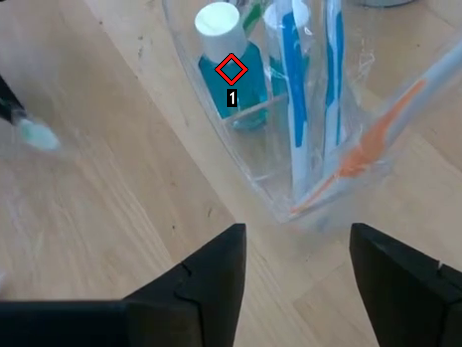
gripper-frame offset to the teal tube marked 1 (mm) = left by 30, up by 51, forward by 91
